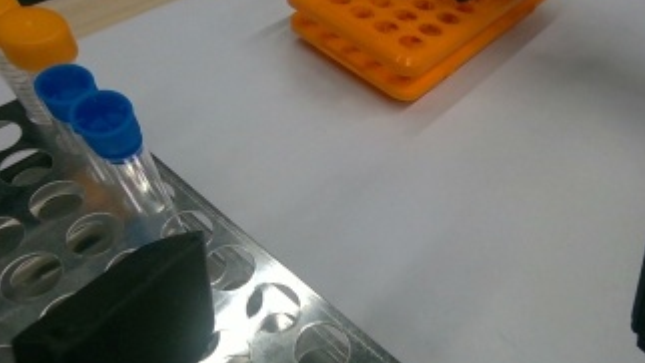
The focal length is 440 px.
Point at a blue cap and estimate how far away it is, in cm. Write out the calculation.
Location: (65, 83)
Edges: (46, 107), (79, 66)
Size in the image = sqrt((79 - 46)^2 + (107 - 66)^2) = 53 px
True size ≈ 1.7 cm
Distance = focal length * true size / size in the image = 440 * 1.7 / 53 = 14.1 cm
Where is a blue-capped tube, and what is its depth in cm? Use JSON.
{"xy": [103, 121], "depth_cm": 12.8}
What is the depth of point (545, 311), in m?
0.25
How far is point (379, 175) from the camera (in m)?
0.29
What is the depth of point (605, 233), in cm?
28.5
